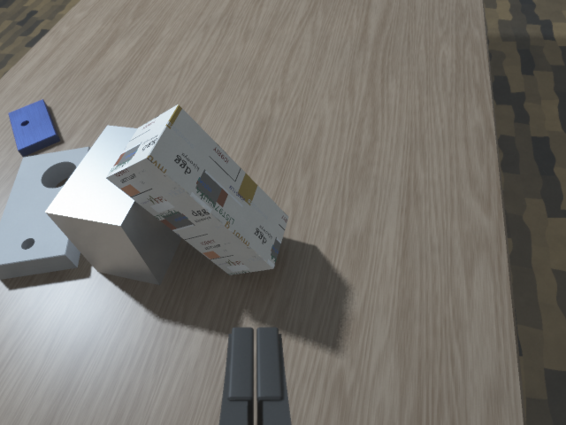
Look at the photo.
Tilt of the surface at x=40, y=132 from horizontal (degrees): 0 degrees
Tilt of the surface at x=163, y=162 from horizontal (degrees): 58 degrees
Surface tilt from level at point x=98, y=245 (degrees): 90 degrees
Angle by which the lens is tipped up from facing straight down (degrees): 37 degrees
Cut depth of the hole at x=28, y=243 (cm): 0.5 cm
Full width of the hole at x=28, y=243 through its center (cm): 1.0 cm
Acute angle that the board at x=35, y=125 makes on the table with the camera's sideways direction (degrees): 59 degrees
